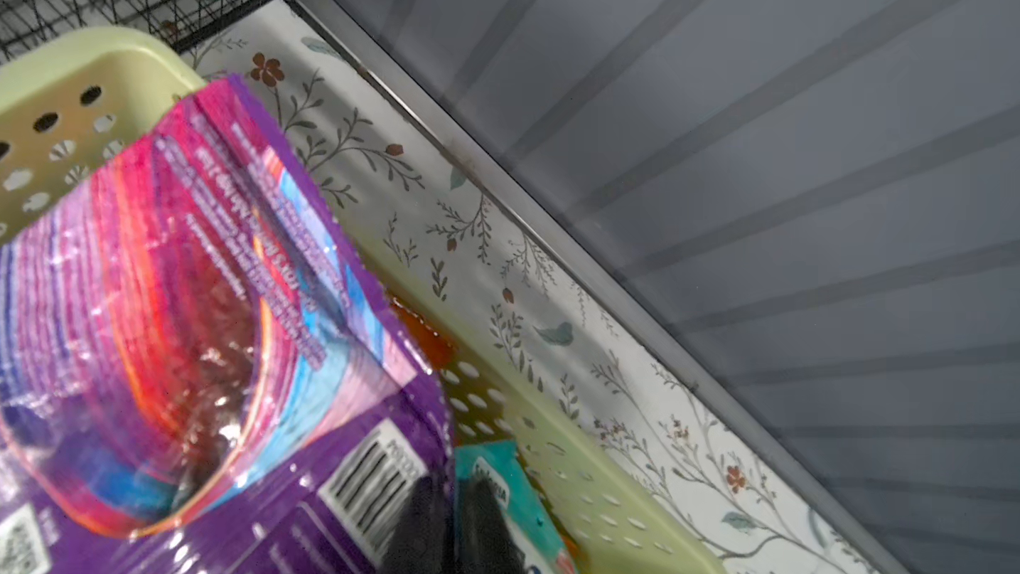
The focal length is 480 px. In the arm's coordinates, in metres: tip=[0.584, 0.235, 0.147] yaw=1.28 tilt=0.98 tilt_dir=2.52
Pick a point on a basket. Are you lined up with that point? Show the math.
Basket: pixel (630, 549)
Where the gripper would land, going straight down: (321, 481)
Error right in the image ≈ 0.136 m
Error up in the image ≈ -0.025 m
Image right, in the arm's axes = (cos(yaw), sin(yaw)) = (cos(1.28), sin(1.28)) = (0.287, 0.958)
Image up, in the arm's axes = (-sin(yaw), cos(yaw)) = (-0.958, 0.287)
Move = error right × image right + error up × image up = 0.136 × (0.287, 0.958) + (-0.025) × (-0.958, 0.287) = (0.063, 0.123) m
Goal = tip + move = (0.584, 0.235) + (0.063, 0.123) = (0.647, 0.358) m
Distance to move = √(0.063² + 0.123²) = 0.138 m
Lined up (within 0.02 m)? 0.138 ≥ 0.02, so no
